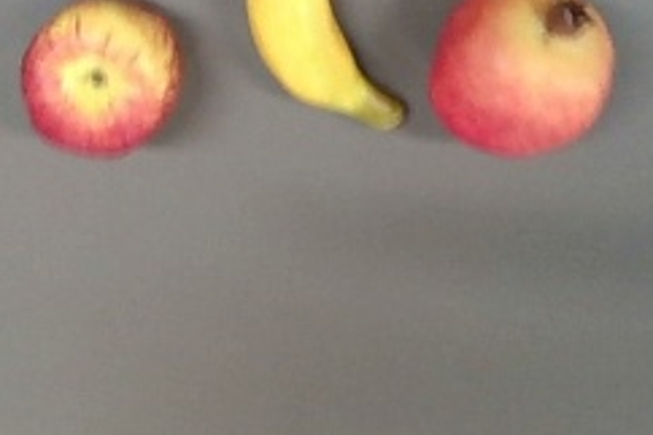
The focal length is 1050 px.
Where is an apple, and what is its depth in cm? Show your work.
Position in the image: (519, 79)
Edge pixels: (433, 66), (613, 66)
Apparent size = 613 - 433 = 180 px
Physical size ~ 7.4 cm
Distance = focal length * physical size / apparent size = 1050 * 7.4 / 180 = 43.2 cm
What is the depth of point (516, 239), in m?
0.52
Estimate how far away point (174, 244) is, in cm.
53.5
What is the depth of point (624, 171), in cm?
51.0
